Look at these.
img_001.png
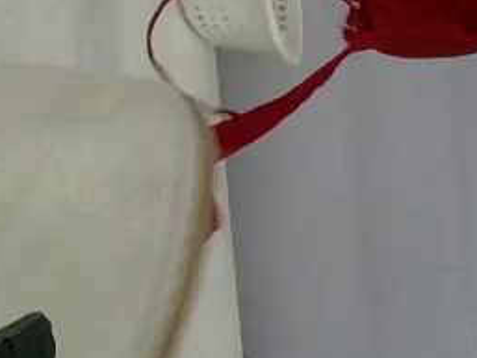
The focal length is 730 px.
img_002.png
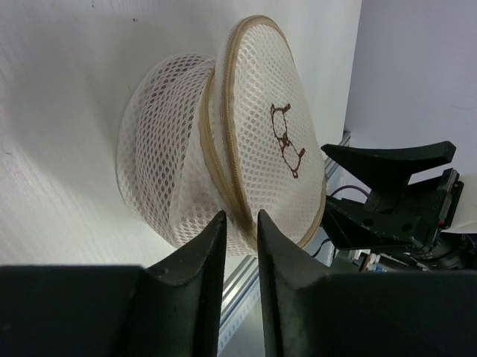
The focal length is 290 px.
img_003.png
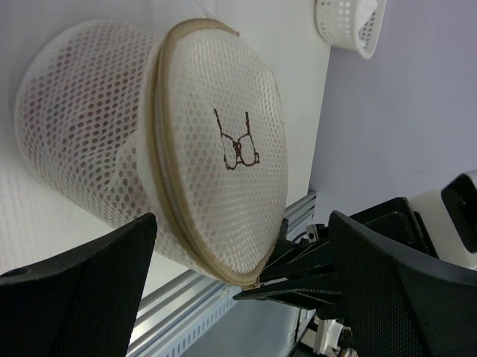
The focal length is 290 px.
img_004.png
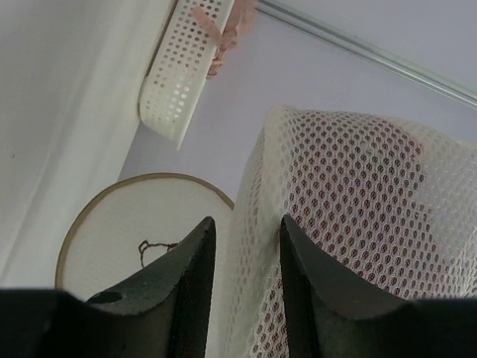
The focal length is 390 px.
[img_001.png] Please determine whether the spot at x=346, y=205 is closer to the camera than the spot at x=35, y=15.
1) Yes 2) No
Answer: 2
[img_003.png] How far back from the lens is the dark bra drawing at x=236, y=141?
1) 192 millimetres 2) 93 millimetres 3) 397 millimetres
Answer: 1
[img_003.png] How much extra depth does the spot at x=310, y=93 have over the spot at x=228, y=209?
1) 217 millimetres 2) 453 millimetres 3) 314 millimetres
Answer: 2
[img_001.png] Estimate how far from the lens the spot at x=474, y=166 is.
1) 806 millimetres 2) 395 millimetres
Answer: 1
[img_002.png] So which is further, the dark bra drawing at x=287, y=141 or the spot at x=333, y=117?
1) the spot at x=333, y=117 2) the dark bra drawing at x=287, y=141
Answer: 1
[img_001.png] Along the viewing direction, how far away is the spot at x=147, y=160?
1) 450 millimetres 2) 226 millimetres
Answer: 2
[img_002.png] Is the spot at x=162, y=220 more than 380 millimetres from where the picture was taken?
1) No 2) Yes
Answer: 1
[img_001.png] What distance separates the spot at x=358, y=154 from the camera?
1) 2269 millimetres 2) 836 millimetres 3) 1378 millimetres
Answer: 2
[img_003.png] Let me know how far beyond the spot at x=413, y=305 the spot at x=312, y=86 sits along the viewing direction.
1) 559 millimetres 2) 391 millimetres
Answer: 1
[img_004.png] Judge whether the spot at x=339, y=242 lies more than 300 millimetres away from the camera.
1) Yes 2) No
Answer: 2
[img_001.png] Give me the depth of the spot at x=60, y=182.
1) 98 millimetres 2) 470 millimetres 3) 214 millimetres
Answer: 3
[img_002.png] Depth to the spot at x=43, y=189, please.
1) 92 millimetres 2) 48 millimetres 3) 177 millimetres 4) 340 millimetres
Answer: 3
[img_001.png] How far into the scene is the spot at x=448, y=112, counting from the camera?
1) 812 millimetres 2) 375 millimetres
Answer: 1
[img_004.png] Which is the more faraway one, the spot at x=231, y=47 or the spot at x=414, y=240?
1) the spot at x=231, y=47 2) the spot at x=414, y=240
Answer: 1
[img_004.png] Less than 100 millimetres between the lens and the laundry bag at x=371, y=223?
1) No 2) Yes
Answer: 1
